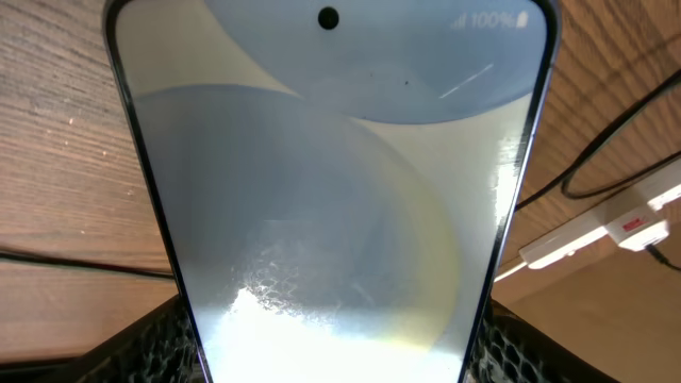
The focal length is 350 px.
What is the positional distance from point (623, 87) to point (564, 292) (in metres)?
0.682

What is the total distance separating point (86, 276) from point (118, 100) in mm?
146

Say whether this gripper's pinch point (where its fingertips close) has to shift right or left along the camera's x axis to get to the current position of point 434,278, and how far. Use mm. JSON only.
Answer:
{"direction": "right", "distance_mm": 22}

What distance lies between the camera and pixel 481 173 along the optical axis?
0.216 feet

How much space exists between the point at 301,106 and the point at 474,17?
0.031 m

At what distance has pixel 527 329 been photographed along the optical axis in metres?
0.073

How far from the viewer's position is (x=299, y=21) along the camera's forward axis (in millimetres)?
56

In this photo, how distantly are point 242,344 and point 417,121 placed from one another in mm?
72

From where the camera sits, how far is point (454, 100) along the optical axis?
6.0 cm

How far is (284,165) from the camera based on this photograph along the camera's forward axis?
67 millimetres

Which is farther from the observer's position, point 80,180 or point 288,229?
point 80,180

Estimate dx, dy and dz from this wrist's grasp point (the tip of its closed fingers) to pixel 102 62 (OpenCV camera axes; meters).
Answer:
(-0.083, -0.079, 0.025)

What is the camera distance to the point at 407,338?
8.8cm

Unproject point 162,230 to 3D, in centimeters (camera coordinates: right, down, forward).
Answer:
(-3.9, 0.8, 7.6)

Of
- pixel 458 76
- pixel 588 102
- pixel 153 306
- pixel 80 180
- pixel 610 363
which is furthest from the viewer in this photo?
pixel 610 363

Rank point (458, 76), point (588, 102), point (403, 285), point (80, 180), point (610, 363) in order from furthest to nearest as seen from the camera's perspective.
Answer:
point (610, 363)
point (588, 102)
point (80, 180)
point (403, 285)
point (458, 76)

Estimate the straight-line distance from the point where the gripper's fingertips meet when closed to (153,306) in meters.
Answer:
0.250

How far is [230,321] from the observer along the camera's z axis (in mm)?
87

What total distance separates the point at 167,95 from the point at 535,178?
314 millimetres

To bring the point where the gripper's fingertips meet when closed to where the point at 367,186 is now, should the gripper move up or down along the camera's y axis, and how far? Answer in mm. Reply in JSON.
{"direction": "up", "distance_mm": 35}

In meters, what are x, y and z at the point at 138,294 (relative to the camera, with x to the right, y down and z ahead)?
(-0.153, 0.077, 0.259)

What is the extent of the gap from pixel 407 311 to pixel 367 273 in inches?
0.58

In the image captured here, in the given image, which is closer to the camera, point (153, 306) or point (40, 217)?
point (40, 217)

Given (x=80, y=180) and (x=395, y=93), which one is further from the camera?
(x=80, y=180)

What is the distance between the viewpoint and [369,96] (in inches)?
2.37

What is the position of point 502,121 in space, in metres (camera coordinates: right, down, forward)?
(0.029, -0.012, 0.061)

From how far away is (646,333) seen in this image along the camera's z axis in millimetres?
657
